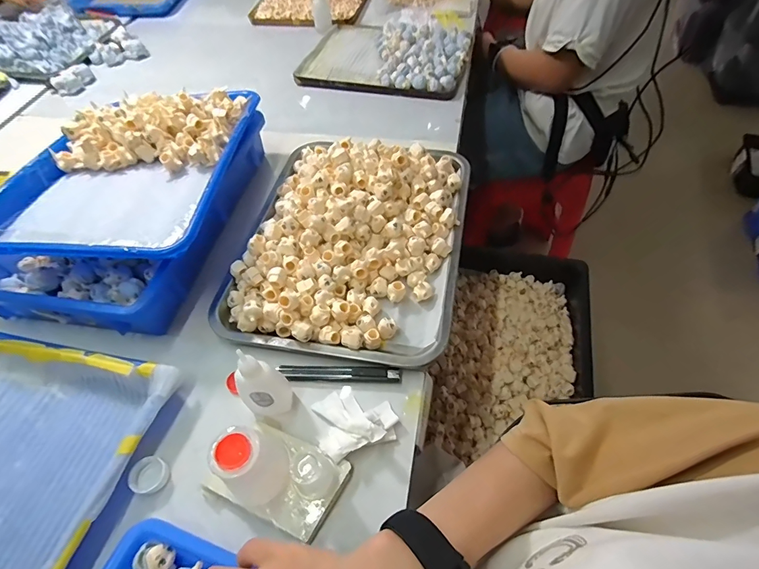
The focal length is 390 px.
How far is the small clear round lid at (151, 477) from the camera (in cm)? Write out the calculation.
Edges: (128, 475), (170, 475)
True size parallel to the image plane ≈ 3.7 cm
Size in the image = 170 - 128 = 42 px
Depth = focal length · true size / size in the image = 390 · 3.7 / 42 = 34.4 cm
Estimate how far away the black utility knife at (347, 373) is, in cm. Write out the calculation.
Edges: (281, 373), (402, 373)
True size parallel to the image plane ≈ 12.2 cm
Size in the image = 402 - 281 = 121 px
Depth = focal length · true size / size in the image = 390 · 12.2 / 121 = 39.3 cm
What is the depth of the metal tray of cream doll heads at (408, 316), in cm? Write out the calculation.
Edges: (212, 301), (448, 335)
True size parallel to the image plane ≈ 29.2 cm
Size in the image = √((448 - 212)² + (335 - 301)²) = 238 px
Depth = focal length · true size / size in the image = 390 · 29.2 / 238 = 47.8 cm
